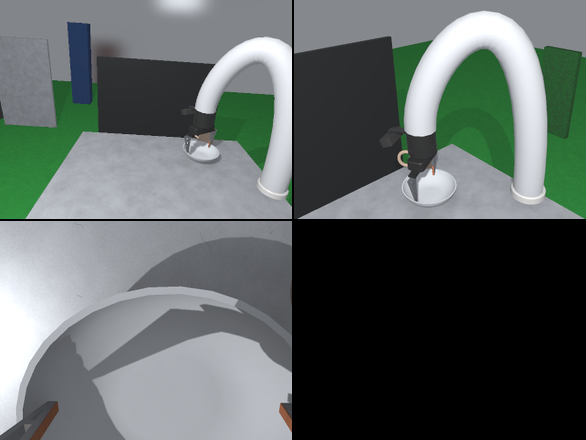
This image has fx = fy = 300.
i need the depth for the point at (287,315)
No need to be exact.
Approximately 15 cm.
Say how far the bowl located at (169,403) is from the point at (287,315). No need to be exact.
Roughly 8 cm.
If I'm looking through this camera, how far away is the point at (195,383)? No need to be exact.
Close to 16 cm.
